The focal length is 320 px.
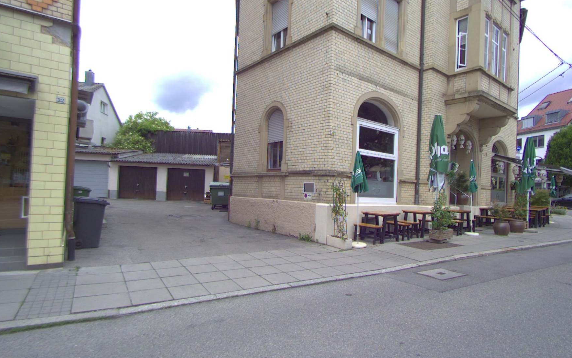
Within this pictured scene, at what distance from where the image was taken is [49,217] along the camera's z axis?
16.7ft

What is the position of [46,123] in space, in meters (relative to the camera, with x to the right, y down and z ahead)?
(-3.85, -0.85, 5.07)

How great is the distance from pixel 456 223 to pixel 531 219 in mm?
5836

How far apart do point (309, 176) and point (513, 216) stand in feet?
29.1

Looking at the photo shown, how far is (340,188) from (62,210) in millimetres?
5895

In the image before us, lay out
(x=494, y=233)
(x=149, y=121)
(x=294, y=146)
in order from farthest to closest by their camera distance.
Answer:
(x=149, y=121) > (x=494, y=233) > (x=294, y=146)

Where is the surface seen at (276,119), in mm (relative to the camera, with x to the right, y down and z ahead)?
(-299, -1875, 10578)

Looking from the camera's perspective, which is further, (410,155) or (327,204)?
(410,155)

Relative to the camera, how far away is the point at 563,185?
44.3 metres

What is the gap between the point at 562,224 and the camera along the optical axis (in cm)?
1444

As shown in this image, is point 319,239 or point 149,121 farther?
point 149,121

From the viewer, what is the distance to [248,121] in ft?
37.9

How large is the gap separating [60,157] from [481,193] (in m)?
15.2

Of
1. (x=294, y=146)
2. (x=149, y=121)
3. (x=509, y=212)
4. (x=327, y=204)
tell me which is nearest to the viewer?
(x=327, y=204)

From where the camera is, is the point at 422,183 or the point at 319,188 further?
the point at 422,183

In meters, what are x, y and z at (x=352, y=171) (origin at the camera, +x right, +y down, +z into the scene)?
(1.61, -0.18, 7.97)

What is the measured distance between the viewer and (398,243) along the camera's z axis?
8.22 metres

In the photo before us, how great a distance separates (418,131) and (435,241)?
412 cm

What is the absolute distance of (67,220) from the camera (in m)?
5.55

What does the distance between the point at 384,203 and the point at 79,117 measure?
900 cm

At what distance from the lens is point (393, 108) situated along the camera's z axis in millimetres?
10596

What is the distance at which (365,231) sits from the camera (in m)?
9.25

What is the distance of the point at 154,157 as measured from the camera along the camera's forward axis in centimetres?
2253
